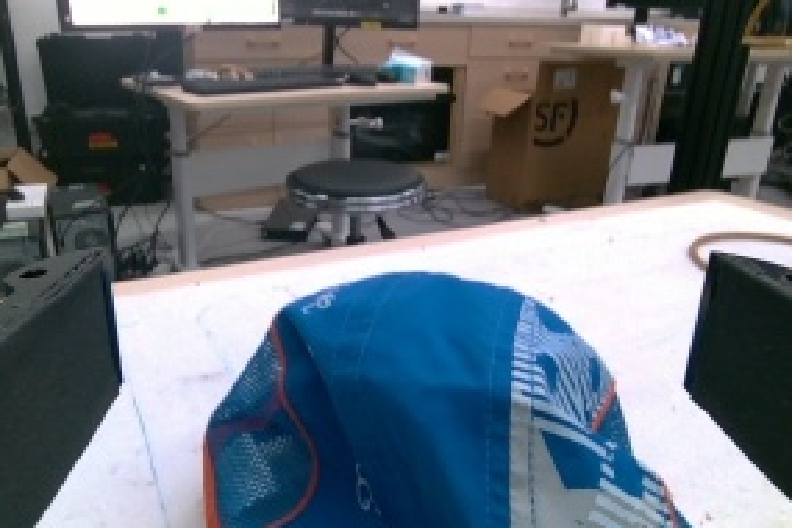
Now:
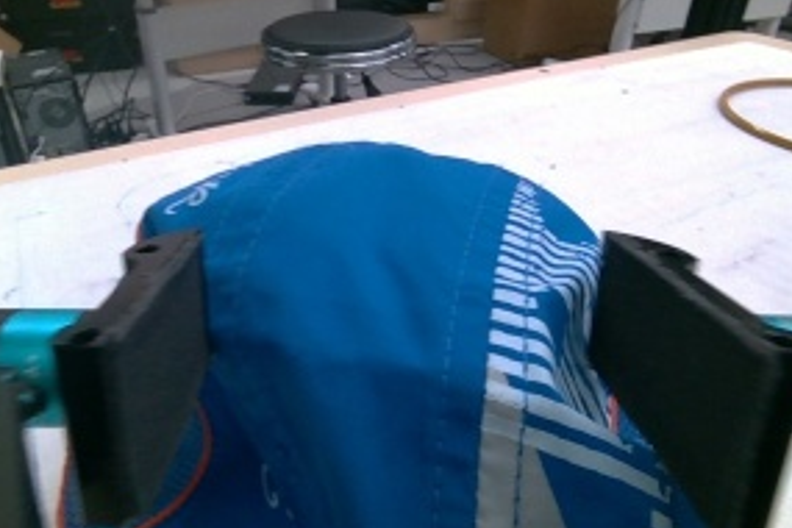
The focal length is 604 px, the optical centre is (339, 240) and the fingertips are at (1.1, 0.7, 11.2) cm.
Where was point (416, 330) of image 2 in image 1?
[472, 371]
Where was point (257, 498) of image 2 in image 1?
[353, 505]
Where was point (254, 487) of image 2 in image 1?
[351, 498]
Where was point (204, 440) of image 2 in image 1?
[312, 473]
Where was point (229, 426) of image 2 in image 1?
[335, 453]
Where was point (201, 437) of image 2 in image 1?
[310, 471]
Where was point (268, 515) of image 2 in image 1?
[361, 516]
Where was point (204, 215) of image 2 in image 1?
[332, 314]
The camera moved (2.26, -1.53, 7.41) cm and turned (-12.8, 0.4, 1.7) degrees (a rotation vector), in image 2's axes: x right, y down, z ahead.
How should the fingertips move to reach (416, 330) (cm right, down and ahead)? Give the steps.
Same point in image 1: (472, 371)
Lens distortion: small
Without the rotation = (472, 371) rotated by (12.8, -0.4, -1.7) degrees = (466, 230)
Shift in y = 230 - 330 = -100 px
Pixels from centre = 230 - 240 = -10 px
Depth = (focal length * move down - pixels from centre * move ahead) / shift = (604 * (-1.53) - (-10) * 7.41) / (-100) = (-924.12 - (-74.1)) / (-100) = -850.02 / (-100) = 8.5 cm
Right of the camera = (x - centre x) * depth / focal length = (416 - 339) * 8.5 / 604 = 1.1 cm
Down from the camera = (y - centre y) * depth / focal length = (330 - 240) * 8.5 / 604 = 1.3 cm
From the fingertips = (right, down, depth) - fingertips = (1.1, 1.3, 8.5) - (1.1, 0.7, 11.2) = (0.0, 0.6, -2.7) cm
Between the fingers? maybe
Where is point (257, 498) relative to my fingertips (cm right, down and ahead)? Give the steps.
Same point in image 1: (353, 505)
Lens distortion: small
Without the rotation = (353, 505) rotated by (12.8, -0.4, -1.7) degrees = (353, 356)
Shift in y = 356 - 498 = -142 px
Pixels from centre = 356 - 240 = 116 px
Depth = (focal length * move down - pixels from centre * move ahead) / shift = (604 * (-1.53) - 116 * 7.41) / (-142) = (-924.12 - 859.56) / (-142) = -1783.68 / (-142) = 12.6 cm
Right of the camera = (x - centre x) * depth / focal length = (257 - 339) * 12.6 / 604 = -1.7 cm
Down from the camera = (y - centre y) * depth / focal length = (498 - 240) * 12.6 / 604 = 5.4 cm
From the fingertips = (right, down, depth) - fingertips = (-1.7, 5.4, 12.6) - (1.1, 0.7, 11.2) = (-2.8, 4.7, 1.4) cm
Between the fingers? no
